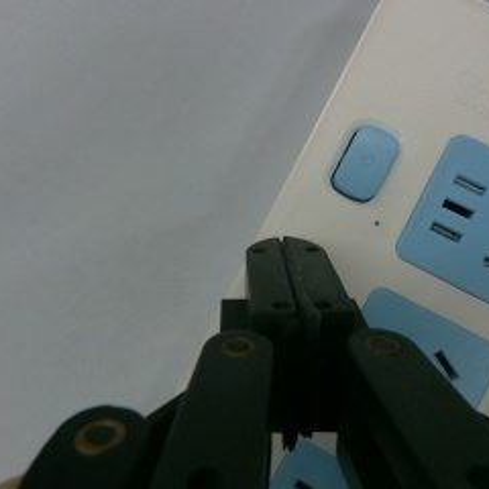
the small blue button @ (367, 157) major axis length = 1.8 cm
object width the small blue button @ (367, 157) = 1.2 cm
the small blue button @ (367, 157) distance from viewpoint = 10.9 cm
